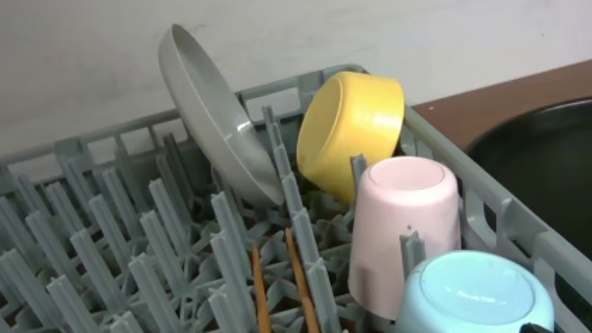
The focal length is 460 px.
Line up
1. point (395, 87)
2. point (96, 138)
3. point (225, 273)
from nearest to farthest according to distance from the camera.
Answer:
point (225, 273), point (395, 87), point (96, 138)

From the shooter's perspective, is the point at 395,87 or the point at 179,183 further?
the point at 179,183

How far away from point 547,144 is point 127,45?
0.485 meters

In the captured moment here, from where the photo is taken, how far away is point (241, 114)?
50.8 cm

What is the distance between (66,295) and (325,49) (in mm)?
426

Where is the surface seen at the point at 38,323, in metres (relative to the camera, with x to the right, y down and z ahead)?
(-0.207, 0.127, 0.357)

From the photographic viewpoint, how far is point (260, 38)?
22.66 inches

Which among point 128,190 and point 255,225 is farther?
point 128,190

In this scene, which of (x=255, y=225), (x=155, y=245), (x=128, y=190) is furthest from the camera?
(x=128, y=190)

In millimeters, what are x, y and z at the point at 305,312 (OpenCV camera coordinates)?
(7, 99, 306)

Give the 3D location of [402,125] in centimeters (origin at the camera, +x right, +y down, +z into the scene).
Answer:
(8.4, -3.2, 36.3)

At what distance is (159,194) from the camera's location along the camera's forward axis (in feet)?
1.265

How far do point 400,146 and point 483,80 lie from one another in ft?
1.116

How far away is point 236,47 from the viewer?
57.6cm

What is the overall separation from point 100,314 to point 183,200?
0.143 metres

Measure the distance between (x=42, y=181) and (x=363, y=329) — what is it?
40.6cm

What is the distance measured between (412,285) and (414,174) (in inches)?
3.69

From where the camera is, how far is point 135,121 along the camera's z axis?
51.7 cm

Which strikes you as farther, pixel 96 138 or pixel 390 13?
pixel 390 13

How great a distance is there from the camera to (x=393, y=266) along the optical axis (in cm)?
26.7

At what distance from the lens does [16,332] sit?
1.155 feet

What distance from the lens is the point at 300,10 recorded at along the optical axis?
568 mm

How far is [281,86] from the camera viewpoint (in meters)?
0.522
